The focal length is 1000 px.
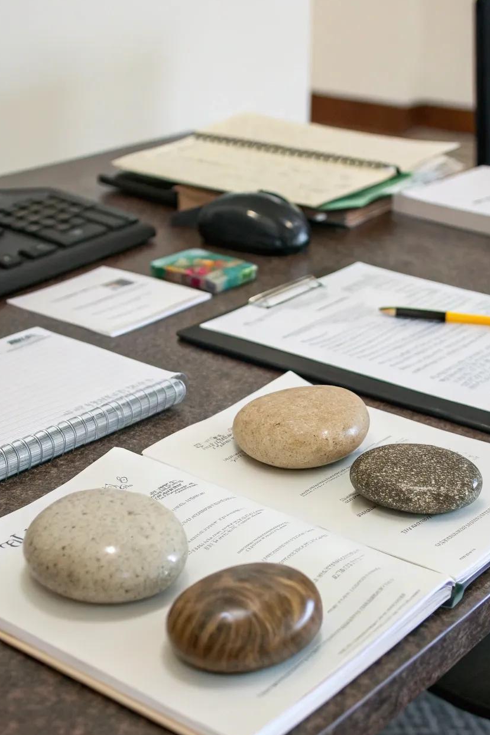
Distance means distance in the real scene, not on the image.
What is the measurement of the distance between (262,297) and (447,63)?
154 inches

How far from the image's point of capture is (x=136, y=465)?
0.62m

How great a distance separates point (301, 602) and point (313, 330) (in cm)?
40

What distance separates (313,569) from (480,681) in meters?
0.46

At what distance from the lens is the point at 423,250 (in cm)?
105

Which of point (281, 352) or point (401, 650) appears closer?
point (401, 650)

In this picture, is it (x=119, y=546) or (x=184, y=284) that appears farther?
(x=184, y=284)

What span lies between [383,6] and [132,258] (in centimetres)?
384

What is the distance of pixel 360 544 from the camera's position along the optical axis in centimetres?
54

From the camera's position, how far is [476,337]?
2.70 feet

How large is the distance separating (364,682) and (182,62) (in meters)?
1.28

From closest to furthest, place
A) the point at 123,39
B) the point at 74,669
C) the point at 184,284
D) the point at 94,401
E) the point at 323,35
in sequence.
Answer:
the point at 74,669
the point at 94,401
the point at 184,284
the point at 123,39
the point at 323,35

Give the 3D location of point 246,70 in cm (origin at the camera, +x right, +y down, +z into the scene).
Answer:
(0, -50, 167)

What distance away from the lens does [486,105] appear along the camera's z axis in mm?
1599

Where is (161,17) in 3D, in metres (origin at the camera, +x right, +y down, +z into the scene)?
(-0.13, -0.53, 1.49)

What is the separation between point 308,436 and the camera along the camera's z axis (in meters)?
0.61

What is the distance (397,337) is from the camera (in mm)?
822

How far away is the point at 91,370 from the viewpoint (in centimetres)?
75

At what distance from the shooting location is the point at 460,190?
46.7 inches

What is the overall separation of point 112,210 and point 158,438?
470 millimetres

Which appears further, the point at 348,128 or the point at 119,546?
the point at 348,128

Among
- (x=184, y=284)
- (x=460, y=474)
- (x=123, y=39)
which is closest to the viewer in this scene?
(x=460, y=474)

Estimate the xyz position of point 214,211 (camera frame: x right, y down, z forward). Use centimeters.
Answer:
(-3, -16, 103)
